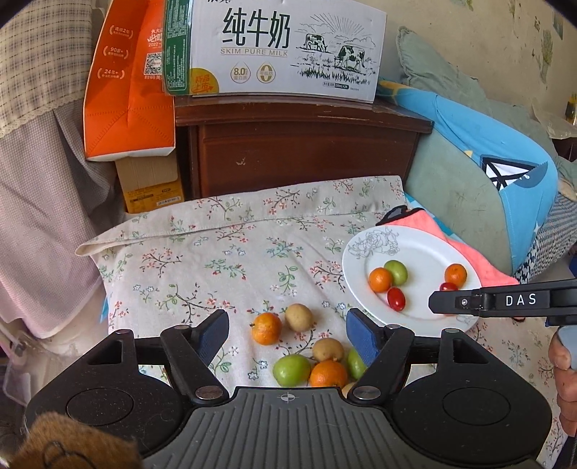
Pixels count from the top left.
How far back from the lens is the orange bag seen at <126, 90>? In centimeters, please. Round it.
about 34 centimeters
How much distance separates the camera from the floral cloth seen at <216, 260>? In centimeters, please. Round it.
about 33 centimeters
Is the dark wooden cabinet seen at <307, 152> in front of the surface at <185, 346>, as seen from the camera? Answer yes or no.
no
